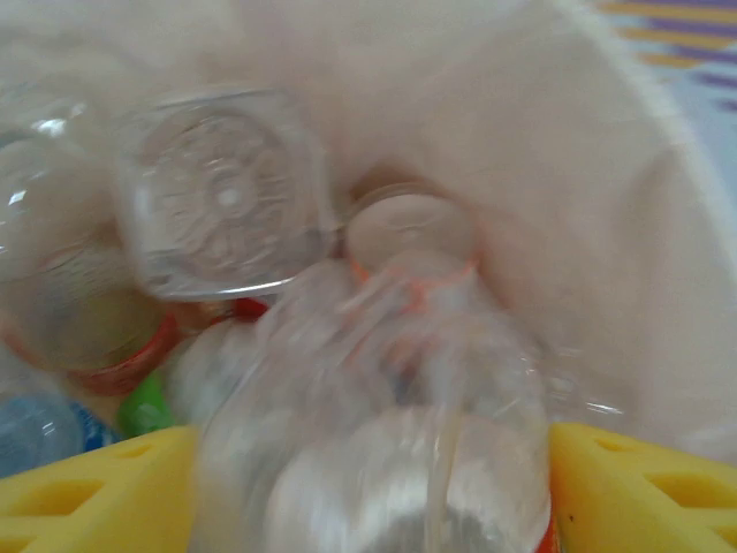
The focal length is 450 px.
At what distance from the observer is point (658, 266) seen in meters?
0.117

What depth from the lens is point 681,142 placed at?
100mm

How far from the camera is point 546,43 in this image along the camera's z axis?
0.109m

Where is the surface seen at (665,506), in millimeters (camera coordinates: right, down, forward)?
(40, 30, 60)

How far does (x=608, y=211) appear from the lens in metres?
0.125

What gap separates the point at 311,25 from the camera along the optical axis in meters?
0.135

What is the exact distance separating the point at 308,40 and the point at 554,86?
0.075m

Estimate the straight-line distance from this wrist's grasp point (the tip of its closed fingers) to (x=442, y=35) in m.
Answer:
0.107

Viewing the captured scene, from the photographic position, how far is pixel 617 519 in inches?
2.64

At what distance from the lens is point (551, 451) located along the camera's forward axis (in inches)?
3.53

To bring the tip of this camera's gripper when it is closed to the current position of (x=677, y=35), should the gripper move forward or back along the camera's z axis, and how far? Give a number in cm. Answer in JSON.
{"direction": "forward", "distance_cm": 5.4}

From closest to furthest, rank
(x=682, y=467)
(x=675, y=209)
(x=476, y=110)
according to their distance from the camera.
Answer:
1. (x=682, y=467)
2. (x=675, y=209)
3. (x=476, y=110)

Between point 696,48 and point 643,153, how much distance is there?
0.072 metres

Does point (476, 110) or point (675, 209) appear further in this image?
point (476, 110)

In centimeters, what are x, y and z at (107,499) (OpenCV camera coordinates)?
(-3.6, 3.1, 6.3)

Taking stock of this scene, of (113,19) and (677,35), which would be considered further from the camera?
(677,35)

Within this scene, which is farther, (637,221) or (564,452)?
(637,221)

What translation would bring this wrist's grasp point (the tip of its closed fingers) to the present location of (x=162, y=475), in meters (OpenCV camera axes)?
(-0.036, -0.001, -0.016)

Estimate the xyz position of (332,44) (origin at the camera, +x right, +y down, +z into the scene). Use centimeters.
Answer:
(-1.0, -7.2, 13.9)

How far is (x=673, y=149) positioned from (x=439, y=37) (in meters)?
0.066

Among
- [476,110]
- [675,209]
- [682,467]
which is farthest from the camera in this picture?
[476,110]

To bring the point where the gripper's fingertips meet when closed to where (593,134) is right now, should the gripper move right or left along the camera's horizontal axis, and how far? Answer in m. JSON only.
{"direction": "right", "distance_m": 0.058}

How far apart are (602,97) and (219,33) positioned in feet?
0.359

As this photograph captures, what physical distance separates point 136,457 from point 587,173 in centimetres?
12.7

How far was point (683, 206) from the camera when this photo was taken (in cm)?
10.5

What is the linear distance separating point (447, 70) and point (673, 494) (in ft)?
0.383

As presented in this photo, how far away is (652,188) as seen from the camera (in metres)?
0.110
